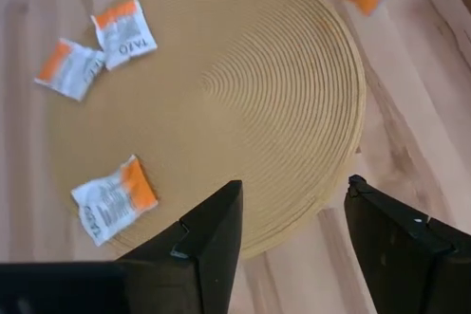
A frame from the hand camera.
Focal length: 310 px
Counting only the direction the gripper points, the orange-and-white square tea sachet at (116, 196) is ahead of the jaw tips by 17.9 cm.
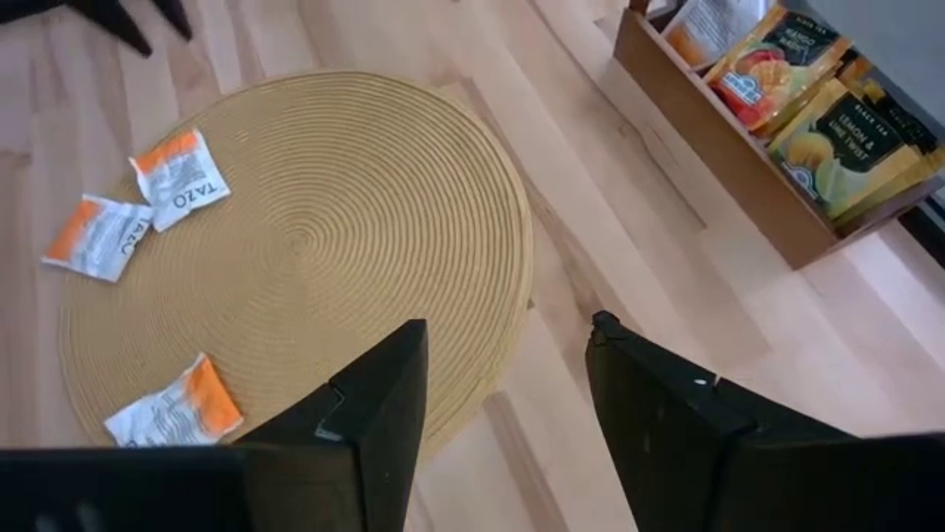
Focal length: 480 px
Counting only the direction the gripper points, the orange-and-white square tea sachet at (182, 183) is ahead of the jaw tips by 29.9 cm.
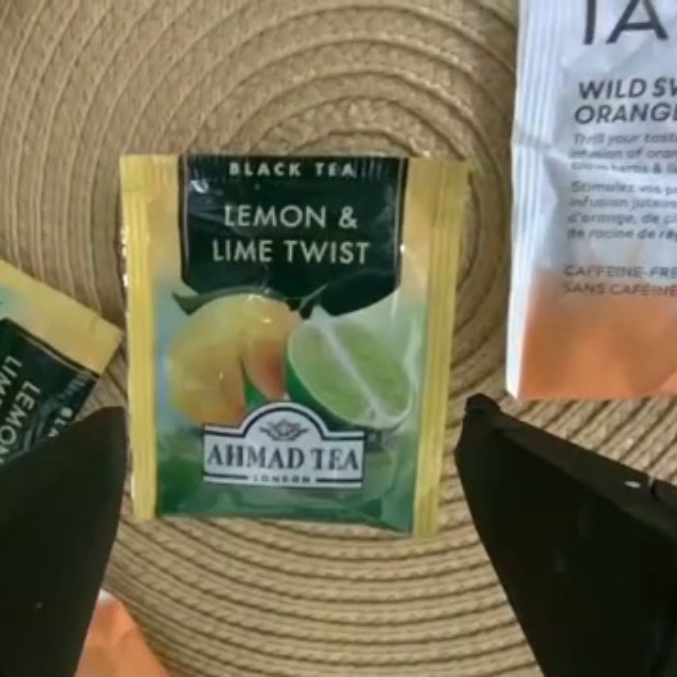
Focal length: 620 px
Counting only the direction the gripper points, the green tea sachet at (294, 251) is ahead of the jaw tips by 2.6 cm.
